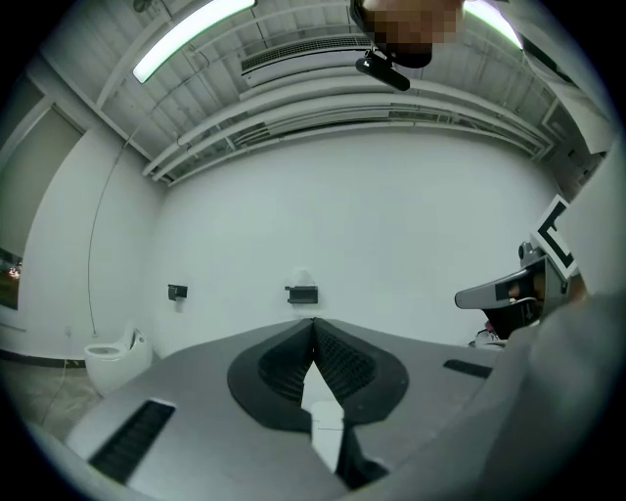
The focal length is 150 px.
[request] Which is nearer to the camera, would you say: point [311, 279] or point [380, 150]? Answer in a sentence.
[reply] Of point [311, 279] and point [380, 150], nearest the camera position is point [311, 279].
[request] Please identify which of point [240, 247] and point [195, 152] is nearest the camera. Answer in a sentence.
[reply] Comparing how far point [240, 247] and point [195, 152] are from the camera, the nearer is point [240, 247].
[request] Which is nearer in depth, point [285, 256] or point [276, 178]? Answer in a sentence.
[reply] Looking at point [285, 256] and point [276, 178], the camera sits closer to point [285, 256].
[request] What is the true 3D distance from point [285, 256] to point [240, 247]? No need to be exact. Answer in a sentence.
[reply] Taking depth into account, point [285, 256] and point [240, 247] are 39 centimetres apart.
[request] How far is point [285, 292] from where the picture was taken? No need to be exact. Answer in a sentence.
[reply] Seen from the camera, point [285, 292] lies at a depth of 88 centimetres.
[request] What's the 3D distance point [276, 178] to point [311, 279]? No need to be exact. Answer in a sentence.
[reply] In the real scene, point [276, 178] and point [311, 279] are separated by 92 centimetres, point to point.
